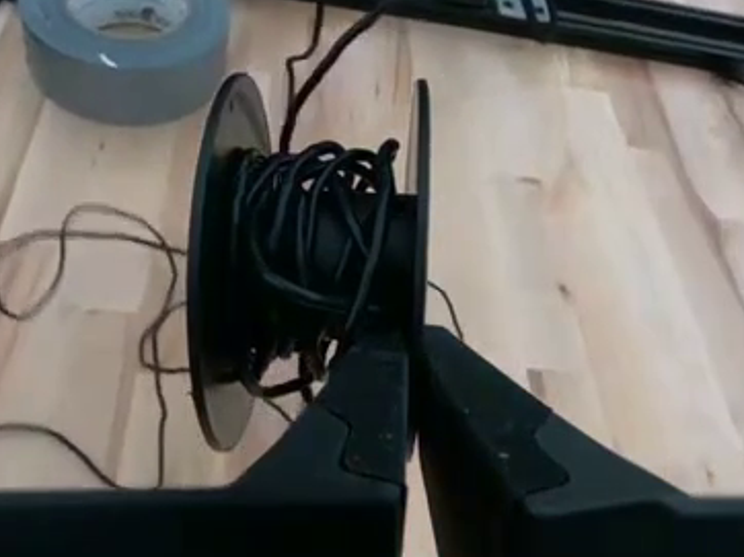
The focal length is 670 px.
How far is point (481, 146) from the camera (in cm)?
50.2
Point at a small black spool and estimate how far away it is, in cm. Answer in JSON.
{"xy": [251, 325], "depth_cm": 12.4}
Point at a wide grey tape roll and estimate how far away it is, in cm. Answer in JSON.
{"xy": [124, 7], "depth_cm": 47.1}
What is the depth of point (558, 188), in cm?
49.3
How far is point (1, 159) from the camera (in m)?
0.40
